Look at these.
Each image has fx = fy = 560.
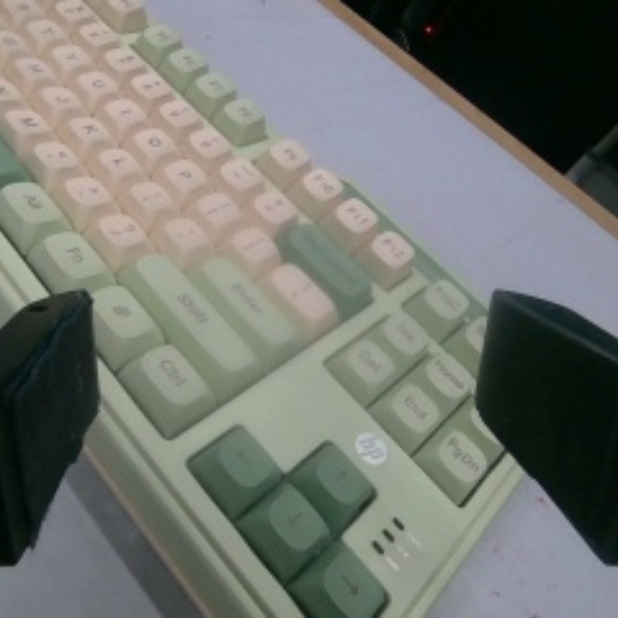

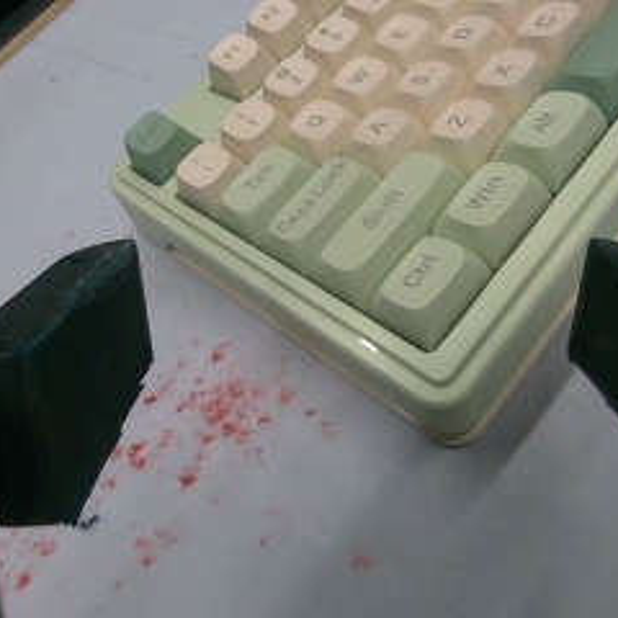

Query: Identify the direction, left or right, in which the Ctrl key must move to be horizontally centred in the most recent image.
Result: left
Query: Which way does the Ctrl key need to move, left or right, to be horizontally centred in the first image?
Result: right
